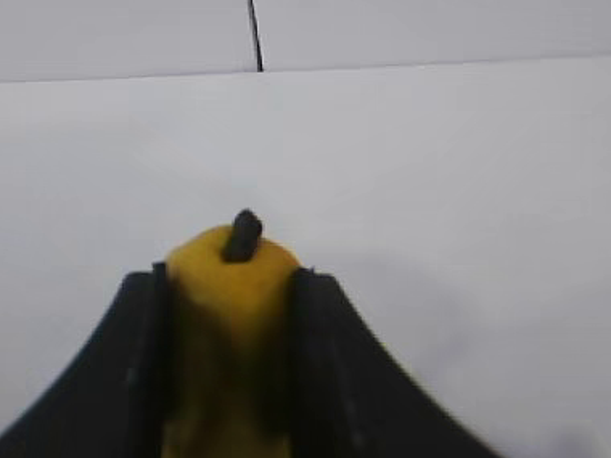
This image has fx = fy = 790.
Operator: How far from the camera would you say the surface at (414, 301) is?
Robot: 11.4 inches
Operator: Tell me which of the surface at (587, 453) and the surface at (441, 327) is more distant from the lens.
Robot: the surface at (441, 327)
Operator: The surface at (10, 453) or the surface at (153, 229), which one's closer?
Robot: the surface at (10, 453)
Operator: So which is further, the surface at (534, 39) or the surface at (502, 293)?
Robot: the surface at (534, 39)
Operator: How far are the surface at (441, 327) and the surface at (587, 453) from each other?
Robot: 2.3 inches
